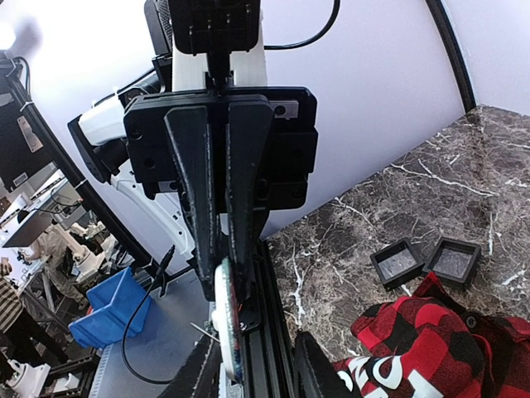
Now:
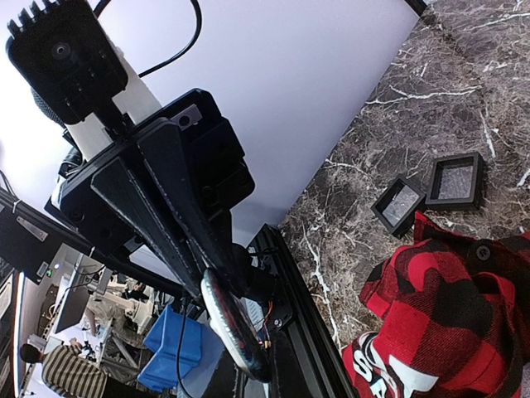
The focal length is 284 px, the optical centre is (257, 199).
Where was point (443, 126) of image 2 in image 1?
[455, 213]
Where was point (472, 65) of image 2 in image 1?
[497, 174]
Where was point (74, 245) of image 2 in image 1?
[64, 169]
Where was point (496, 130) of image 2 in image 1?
[499, 234]
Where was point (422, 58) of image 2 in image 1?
[456, 149]
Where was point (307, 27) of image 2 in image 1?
[372, 77]
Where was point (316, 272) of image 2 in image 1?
[296, 293]
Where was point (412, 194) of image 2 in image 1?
[410, 258]
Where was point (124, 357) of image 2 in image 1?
[45, 297]
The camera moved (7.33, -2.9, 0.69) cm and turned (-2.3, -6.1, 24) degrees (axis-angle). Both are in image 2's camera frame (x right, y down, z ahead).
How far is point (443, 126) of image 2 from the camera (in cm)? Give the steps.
Match in image 1: (455, 213)
Lens distortion: too large to triangulate
Depth by eye ≈ 35.1 cm
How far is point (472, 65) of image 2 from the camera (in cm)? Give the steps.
Match in image 1: (497, 174)
Lens distortion: too large to triangulate
Depth by eye ≈ 33.0 cm
